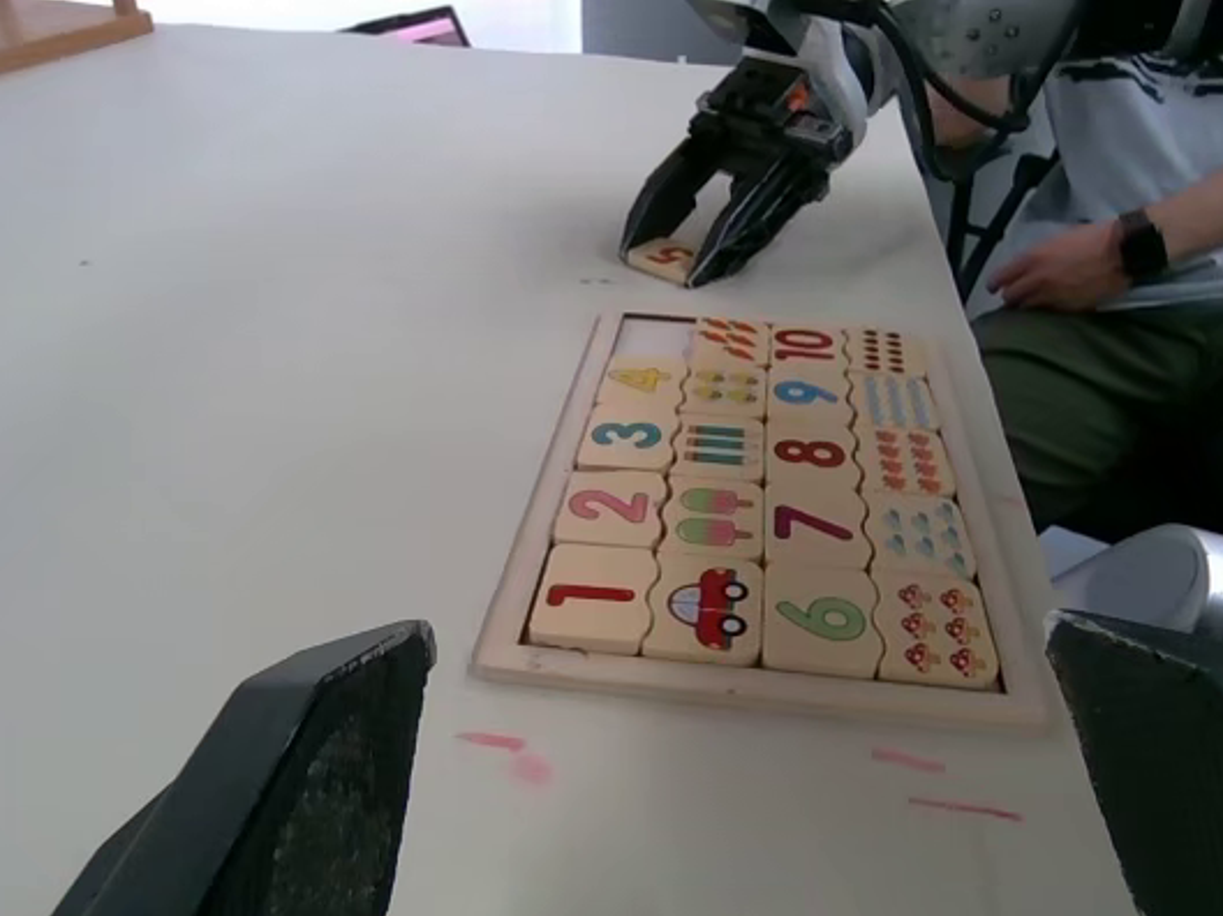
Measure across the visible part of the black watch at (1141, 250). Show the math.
Actual span ≈ 7.0 cm
Edge pixels: (1134, 211), (1148, 281)
Span in pixels = sqrt((1148 - 1134)^2 + (281 - 211)^2) = 71 px
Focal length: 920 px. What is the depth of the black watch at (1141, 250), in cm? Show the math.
Distance = focal length * actual span / span in pixels = 920 * 7.0 / 71 = 90.7 cm
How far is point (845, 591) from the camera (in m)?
0.233
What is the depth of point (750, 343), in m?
0.340
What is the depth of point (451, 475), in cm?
27.2
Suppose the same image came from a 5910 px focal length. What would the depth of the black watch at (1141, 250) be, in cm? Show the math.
Distance = focal length * actual span / span in pixels = 5910 * 7.0 / 71 = 582.7 cm
